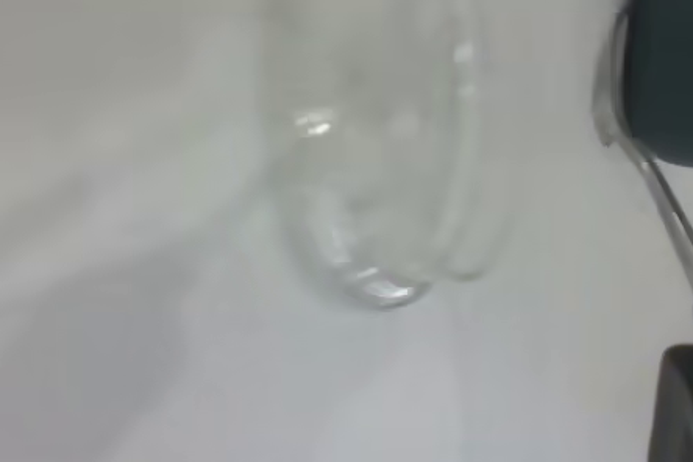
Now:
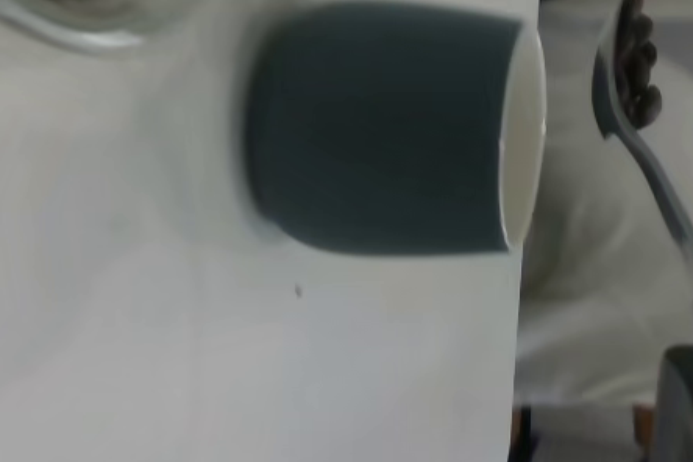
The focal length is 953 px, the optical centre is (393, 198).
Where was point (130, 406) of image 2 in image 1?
[565, 270]
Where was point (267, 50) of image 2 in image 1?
[640, 2]
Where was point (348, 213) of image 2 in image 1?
out of view
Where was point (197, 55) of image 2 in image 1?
[603, 0]
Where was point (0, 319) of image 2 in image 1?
[517, 173]
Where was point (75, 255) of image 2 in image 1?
[547, 138]
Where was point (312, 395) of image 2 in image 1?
[649, 313]
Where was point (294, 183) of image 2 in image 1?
[670, 107]
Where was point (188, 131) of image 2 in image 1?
[596, 60]
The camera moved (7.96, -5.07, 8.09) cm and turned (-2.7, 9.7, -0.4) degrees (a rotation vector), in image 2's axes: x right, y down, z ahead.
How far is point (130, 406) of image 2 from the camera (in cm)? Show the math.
Match in image 1: (565, 270)
Lens distortion: small
Without the rotation = (565, 270) rotated by (2.7, -9.7, 0.4) degrees = (401, 225)
Disparity in x = 401 − 130 = 271 px
Pixels from centre = 401 − 393 = 8 px
Depth = (focal length × move right − pixels from centre × move ahead) / disparity = (953 × 7.96 − 8 × 8.09) / 271 = (7585.88 − 64.72) / 271 = 7521.16 / 271 = 27.8 cm
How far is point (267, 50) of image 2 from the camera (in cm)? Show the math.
Match in image 1: (640, 2)
Lens distortion: small
Without the rotation = (640, 2) rotated by (2.7, -9.7, 0.4) degrees = (477, -38)
Disparity in x = 477 − 267 = 210 px
Pixels from centre = 477 − 393 = 84 px
Depth = (focal length × move right − pixels from centre × move ahead) / disparity = (953 × 7.96 − 84 × 8.09) / 210 = (7585.88 − 679.56) / 210 = 6906.32 / 210 = 32.9 cm
